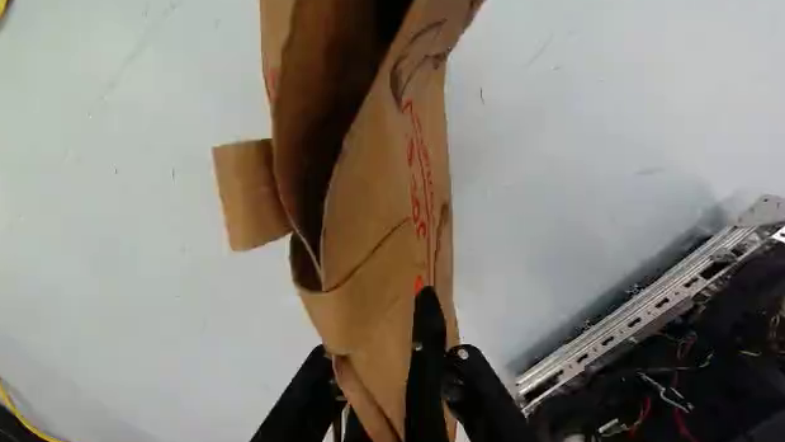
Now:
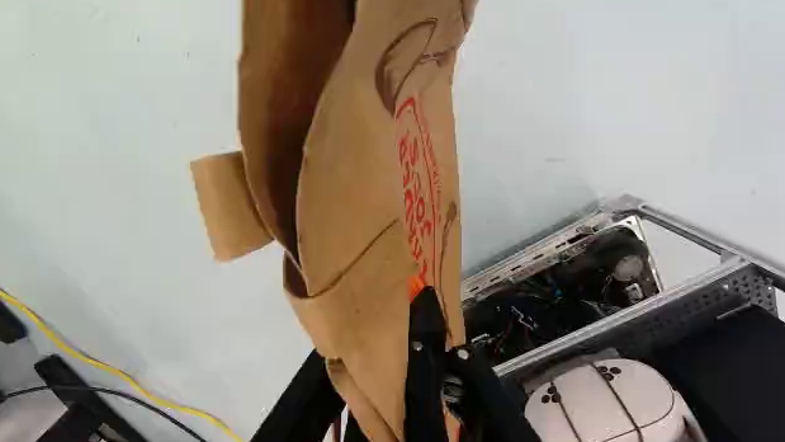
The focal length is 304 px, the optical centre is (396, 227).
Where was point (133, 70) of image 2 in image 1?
[122, 205]
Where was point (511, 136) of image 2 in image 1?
[587, 158]
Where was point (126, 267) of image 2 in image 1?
[176, 401]
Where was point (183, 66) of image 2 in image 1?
[172, 187]
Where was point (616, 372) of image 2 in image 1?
out of view
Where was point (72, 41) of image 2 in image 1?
[51, 192]
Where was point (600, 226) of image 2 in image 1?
[743, 248]
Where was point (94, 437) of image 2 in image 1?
out of view
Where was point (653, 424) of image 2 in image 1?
out of view
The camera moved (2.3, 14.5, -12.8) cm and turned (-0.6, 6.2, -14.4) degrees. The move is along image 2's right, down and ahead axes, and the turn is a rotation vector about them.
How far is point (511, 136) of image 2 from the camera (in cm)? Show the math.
Same point in image 1: (587, 158)
Lens distortion: small
Without the rotation = (587, 158) rotated by (0.6, -6.2, 14.4) degrees = (555, 202)
Shift in y = 202 - 136 = 66 px
Pixels from centre = 202 - 227 = -25 px
Depth = (focal length * move down - pixels from centre * move ahead) / shift = (304 * 14.5 - (-25) * (-12.8)) / 66 = (4408 - 320) / 66 = 4088 / 66 = 61.9 cm
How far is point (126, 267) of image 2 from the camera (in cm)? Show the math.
Same point in image 1: (176, 401)
Lens distortion: small
Without the rotation = (176, 401) rotated by (0.6, -6.2, 14.4) degrees = (82, 344)
Shift in y = 344 - 267 = 77 px
Pixels from centre = 344 - 227 = 117 px
Depth = (focal length * move down - pixels from centre * move ahead) / shift = (304 * 14.5 - 117 * (-12.8)) / 77 = (4408 - (-1497.6)) / 77 = 5905.6 / 77 = 76.7 cm
